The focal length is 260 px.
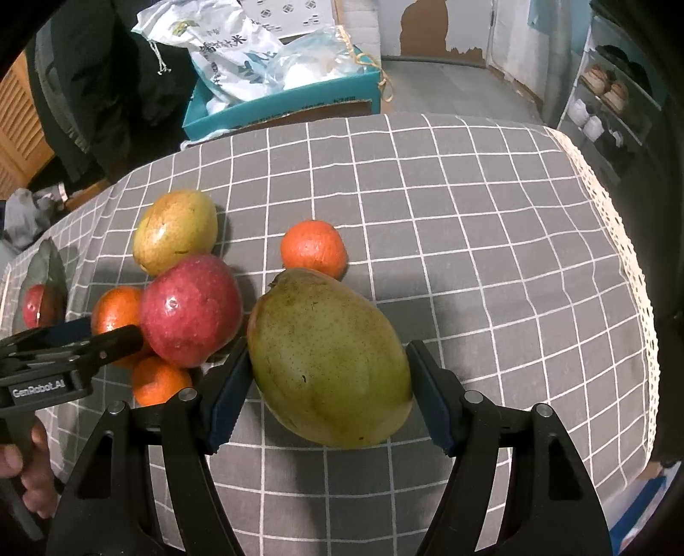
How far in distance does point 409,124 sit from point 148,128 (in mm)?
645

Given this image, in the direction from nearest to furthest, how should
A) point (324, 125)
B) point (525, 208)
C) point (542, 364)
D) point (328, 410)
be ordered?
point (328, 410) < point (542, 364) < point (525, 208) < point (324, 125)

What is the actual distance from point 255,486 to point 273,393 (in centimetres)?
10.7

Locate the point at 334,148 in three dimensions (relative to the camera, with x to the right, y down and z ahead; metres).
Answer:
(0.004, -0.121, 0.228)

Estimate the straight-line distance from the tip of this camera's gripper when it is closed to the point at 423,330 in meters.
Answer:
0.073

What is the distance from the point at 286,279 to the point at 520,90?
1.706 meters

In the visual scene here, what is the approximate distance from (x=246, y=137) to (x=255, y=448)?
277mm

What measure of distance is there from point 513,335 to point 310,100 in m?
0.422

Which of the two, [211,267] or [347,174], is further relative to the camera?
[347,174]

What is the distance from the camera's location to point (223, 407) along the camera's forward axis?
7.1cm

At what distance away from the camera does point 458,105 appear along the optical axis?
0.858 meters

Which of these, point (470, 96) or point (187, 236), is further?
point (470, 96)

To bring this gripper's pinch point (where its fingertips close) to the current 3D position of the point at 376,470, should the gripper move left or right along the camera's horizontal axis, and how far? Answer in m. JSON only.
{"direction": "right", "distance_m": 0.027}

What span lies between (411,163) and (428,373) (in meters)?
0.195

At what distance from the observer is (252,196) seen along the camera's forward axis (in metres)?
0.229

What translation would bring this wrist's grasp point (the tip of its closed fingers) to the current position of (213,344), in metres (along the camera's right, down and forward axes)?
(-0.071, 0.003, 0.012)

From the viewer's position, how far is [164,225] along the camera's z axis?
15.1 centimetres

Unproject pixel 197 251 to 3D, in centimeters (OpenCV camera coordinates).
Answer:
(-9.6, -1.8, 17.3)

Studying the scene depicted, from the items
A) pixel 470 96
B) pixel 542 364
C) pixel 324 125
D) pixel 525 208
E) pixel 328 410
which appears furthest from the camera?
pixel 470 96

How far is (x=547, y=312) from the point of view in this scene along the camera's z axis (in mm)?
149

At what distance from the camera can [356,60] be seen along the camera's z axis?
1.025 feet

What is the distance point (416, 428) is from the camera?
0.453 ft

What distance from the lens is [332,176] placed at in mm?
224

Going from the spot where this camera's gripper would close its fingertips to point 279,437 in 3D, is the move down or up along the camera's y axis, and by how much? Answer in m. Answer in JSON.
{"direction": "down", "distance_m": 0.067}

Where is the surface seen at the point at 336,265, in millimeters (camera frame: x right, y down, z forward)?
(4, -7, 165)

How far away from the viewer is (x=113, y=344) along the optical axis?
0.355ft

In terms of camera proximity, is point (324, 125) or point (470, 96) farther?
point (470, 96)
